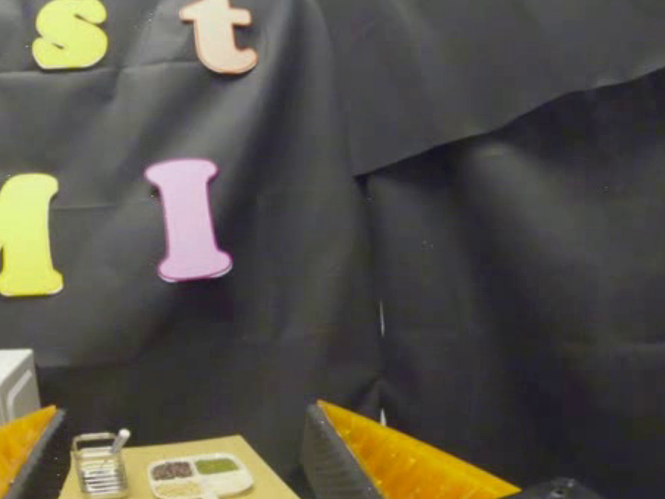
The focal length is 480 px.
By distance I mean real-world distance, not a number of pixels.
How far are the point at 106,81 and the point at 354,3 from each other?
68.8 cm

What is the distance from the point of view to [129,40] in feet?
3.29

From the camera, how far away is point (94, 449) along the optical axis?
0.68 m

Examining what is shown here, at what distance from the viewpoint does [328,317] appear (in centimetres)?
110.6

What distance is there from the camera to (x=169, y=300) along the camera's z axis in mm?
975

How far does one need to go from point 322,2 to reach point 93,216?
3.106 feet

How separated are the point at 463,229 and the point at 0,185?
99.1 cm

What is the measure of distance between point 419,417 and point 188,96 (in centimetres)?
101.1

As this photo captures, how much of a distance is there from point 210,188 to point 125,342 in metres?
0.44

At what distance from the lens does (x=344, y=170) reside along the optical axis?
1.17 m

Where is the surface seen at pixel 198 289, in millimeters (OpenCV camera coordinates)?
(-293, 104, 1010)

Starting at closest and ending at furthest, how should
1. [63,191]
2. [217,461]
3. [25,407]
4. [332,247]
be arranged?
[25,407]
[217,461]
[63,191]
[332,247]

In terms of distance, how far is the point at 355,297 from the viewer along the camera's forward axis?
44.56 inches

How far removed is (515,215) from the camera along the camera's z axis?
2.656 feet

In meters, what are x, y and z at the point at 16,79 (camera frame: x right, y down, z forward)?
(-0.718, -0.468, 0.859)

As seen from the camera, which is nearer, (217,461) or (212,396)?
(217,461)

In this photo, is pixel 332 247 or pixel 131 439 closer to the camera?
pixel 131 439

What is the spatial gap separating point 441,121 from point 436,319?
1.490 ft

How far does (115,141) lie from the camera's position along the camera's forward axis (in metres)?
0.96

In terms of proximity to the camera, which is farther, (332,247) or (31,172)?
(332,247)

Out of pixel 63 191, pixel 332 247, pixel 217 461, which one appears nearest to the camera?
pixel 217 461

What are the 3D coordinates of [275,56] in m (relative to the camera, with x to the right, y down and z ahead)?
(-0.121, -0.570, 1.138)

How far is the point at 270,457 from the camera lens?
1.03 m
